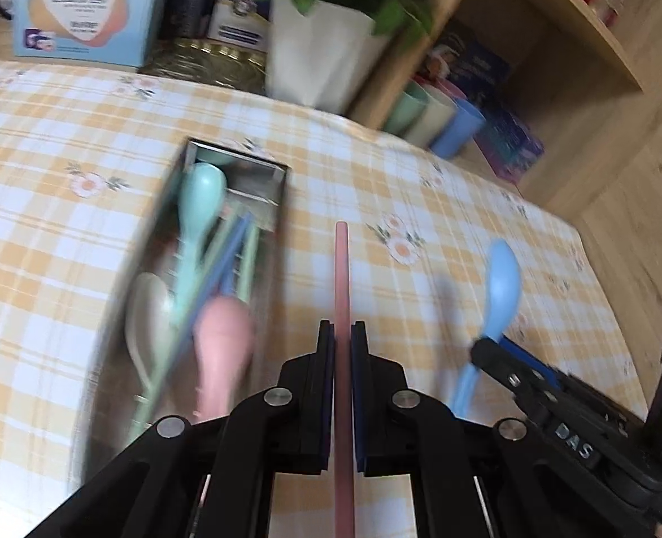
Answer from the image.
Query: When you look at this photo, can you tell me which of the two, the spot at pixel <491, 360> or the spot at pixel <292, 345>, is positioned farther away from the camera that took it?
Result: Farther: the spot at pixel <292, 345>
Query: I want to know how far the spot at pixel <522, 182> is from the camera. Answer in mm.
Result: I'd say 669 mm.
Query: Along the viewing direction, how far away is the spot at pixel <254, 328>? Answer in mm.
Result: I'd say 217 mm.
